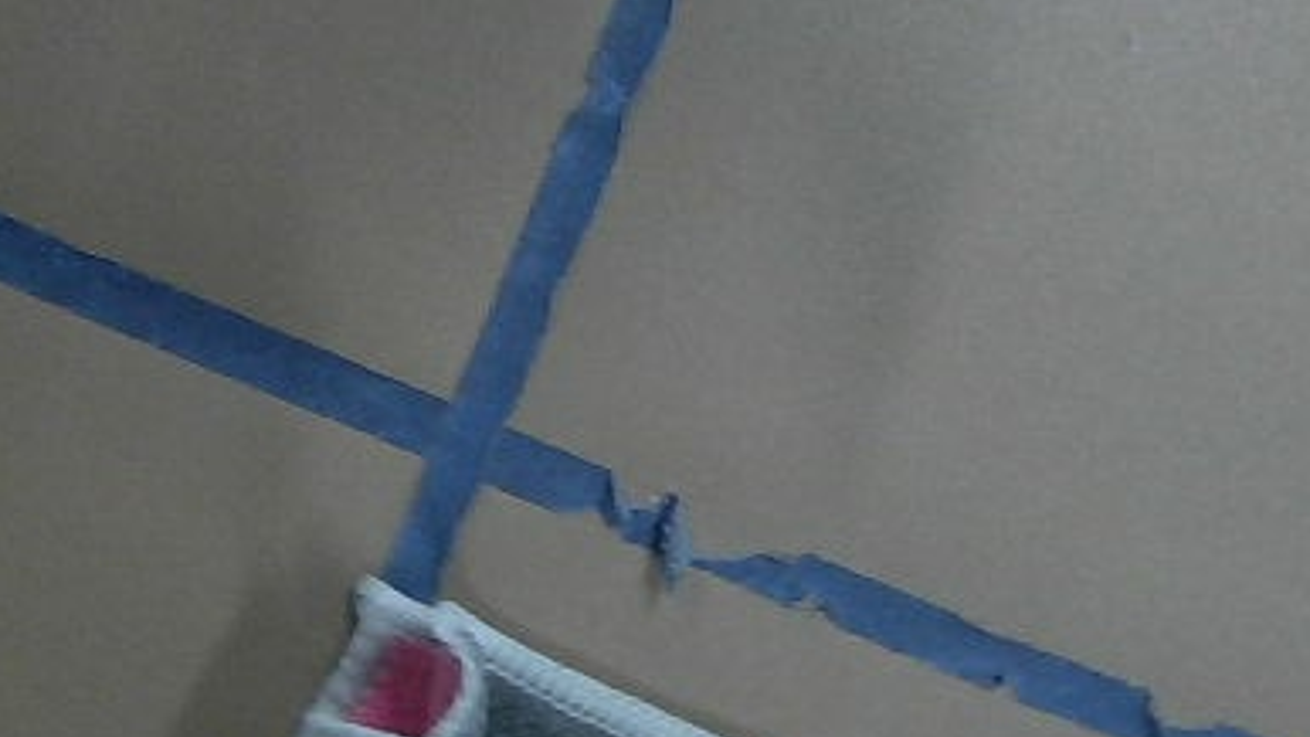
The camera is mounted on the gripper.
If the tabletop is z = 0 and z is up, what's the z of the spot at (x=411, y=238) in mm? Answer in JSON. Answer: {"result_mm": 0}
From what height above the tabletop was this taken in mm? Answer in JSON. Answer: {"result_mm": 267}
